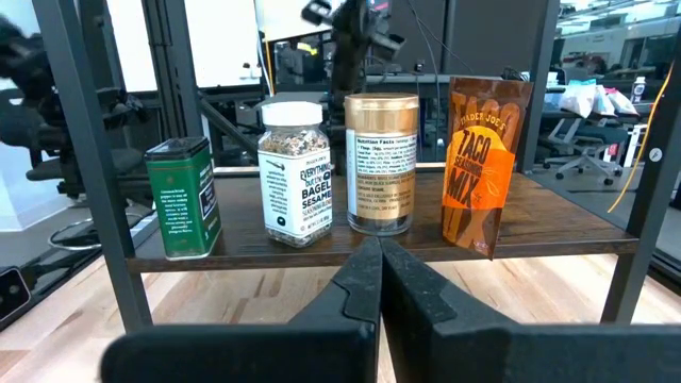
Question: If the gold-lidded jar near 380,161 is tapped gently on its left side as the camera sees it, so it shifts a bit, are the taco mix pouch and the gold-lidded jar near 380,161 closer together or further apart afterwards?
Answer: closer together

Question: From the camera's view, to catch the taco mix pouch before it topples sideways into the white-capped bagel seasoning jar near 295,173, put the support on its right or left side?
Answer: left

